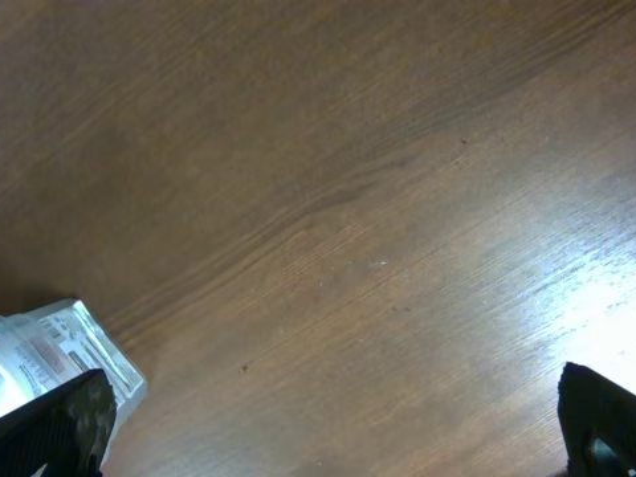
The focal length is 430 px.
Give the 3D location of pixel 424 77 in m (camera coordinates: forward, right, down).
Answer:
(0.343, 0.086, -0.129)

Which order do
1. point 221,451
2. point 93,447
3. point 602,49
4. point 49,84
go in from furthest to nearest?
point 221,451, point 49,84, point 602,49, point 93,447

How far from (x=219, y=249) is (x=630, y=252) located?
34.5 centimetres

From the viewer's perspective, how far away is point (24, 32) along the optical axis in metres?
0.36

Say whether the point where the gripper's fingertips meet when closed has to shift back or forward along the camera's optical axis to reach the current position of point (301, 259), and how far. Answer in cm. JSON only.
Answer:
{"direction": "forward", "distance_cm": 27.4}

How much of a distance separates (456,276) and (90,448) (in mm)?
326

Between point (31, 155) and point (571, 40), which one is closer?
point (571, 40)

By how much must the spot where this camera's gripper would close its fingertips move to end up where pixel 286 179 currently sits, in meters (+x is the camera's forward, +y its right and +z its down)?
(0.265, -0.026, -0.084)

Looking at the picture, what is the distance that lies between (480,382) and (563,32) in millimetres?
296

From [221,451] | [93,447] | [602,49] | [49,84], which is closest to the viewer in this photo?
[93,447]

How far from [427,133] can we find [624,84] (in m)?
0.16

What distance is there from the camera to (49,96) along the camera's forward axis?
1.189 ft

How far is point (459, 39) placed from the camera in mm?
338

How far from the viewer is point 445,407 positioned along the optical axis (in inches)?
15.02

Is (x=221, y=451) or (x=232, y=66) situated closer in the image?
(x=232, y=66)

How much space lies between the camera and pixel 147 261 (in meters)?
0.38

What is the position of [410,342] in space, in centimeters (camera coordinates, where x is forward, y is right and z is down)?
(37.5, 8.0, 9.1)

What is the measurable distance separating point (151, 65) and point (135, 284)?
187 mm

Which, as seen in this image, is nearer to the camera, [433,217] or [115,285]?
[433,217]

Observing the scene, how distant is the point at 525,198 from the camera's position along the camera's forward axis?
0.35 meters

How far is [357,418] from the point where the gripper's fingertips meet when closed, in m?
0.32

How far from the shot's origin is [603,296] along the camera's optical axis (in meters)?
0.36

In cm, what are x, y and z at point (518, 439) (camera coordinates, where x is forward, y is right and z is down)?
(38.2, 18.0, 18.0)

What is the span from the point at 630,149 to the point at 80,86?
456 mm

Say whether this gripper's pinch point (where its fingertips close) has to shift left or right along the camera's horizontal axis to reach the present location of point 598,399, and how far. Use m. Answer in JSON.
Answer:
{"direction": "right", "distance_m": 0.050}

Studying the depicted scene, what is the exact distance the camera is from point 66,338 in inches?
13.15

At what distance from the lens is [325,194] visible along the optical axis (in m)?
0.36
